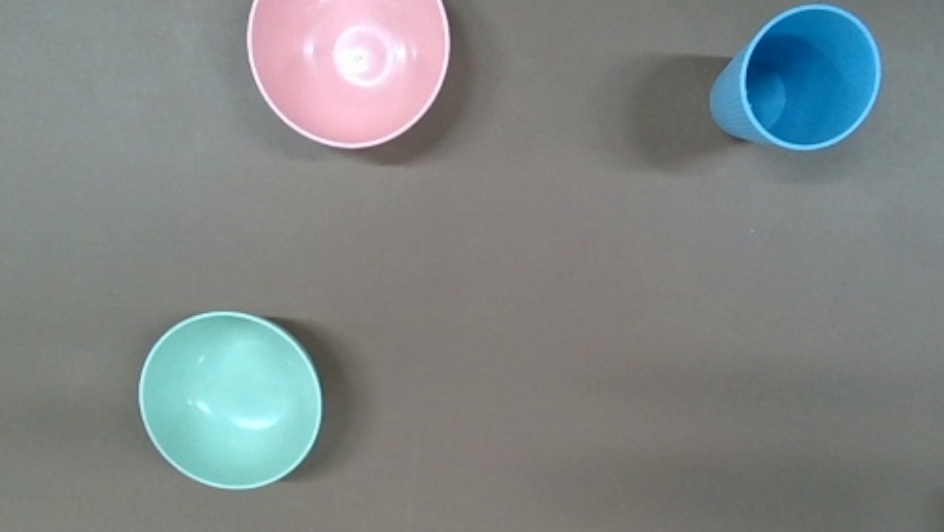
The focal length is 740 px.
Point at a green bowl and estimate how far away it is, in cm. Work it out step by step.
Position in the image: (226, 394)
Edges: (139, 400), (321, 400)
Span in the image = 321 − 139 = 182 px
Real span ≈ 13.3 cm
Distance = focal length × real span / span in the image = 740 × 13.3 / 182 = 54.1 cm
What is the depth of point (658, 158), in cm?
54.6
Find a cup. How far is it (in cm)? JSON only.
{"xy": [802, 86], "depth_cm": 50.7}
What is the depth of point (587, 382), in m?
0.580
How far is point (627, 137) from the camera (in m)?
0.544
